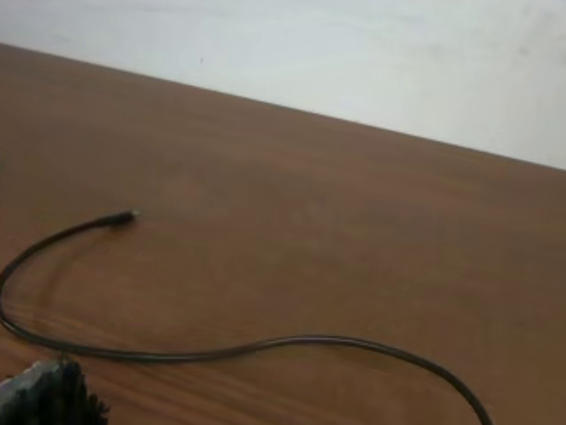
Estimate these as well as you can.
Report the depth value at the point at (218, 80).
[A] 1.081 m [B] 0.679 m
B
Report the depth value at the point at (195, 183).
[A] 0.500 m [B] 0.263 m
A
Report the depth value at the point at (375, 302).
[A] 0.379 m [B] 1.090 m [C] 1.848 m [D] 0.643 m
A
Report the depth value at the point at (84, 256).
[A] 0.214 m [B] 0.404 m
B
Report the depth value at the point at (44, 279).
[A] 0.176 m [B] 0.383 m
B
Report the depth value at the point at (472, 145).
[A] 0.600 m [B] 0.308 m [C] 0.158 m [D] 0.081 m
A
